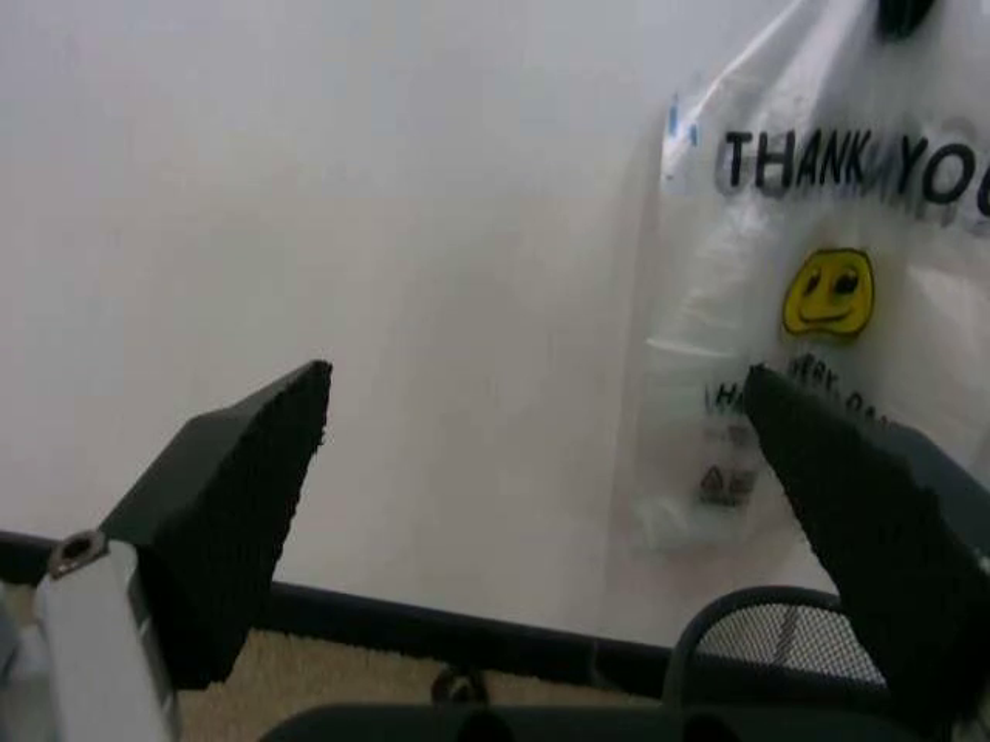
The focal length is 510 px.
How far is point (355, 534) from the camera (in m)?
0.526
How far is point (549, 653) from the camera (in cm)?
55.6
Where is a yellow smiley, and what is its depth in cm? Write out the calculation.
Pixel: (829, 294)
Endpoints: (788, 292), (873, 292)
Span in the image = 873 - 788 = 85 px
Actual span ≈ 6.8 cm
Depth = focal length × actual span / span in the image = 510 × 6.8 / 85 = 40.8 cm
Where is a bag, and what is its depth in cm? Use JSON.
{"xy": [823, 246], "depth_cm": 39.9}
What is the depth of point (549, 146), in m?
0.416
